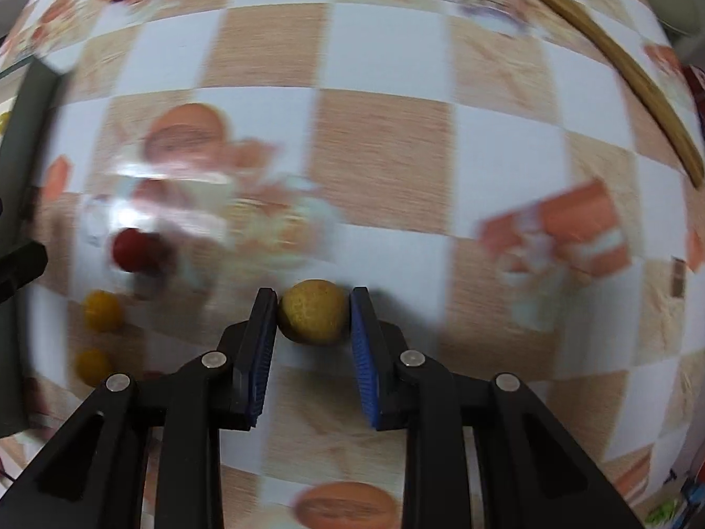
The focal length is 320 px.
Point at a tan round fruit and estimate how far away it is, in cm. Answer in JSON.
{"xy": [313, 317], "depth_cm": 10.4}
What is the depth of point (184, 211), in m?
0.144
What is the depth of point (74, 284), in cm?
14.8
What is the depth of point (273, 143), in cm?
14.4
